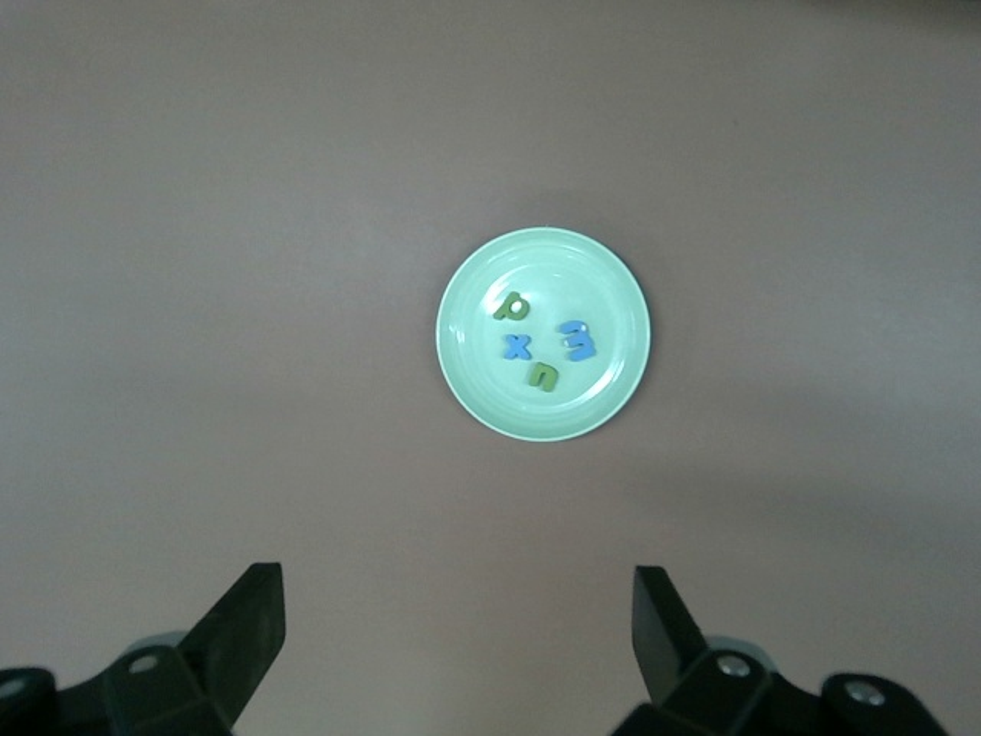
Along the direction of approach, how far does the green plate at (535, 417) lie ahead of the tips?
Answer: Approximately 41.4 centimeters.
How far laterally do the gripper fingers have to travel to be aligned with the green plate at (535, 417)?
Answer: 4.9 centimeters to the right, more or less.
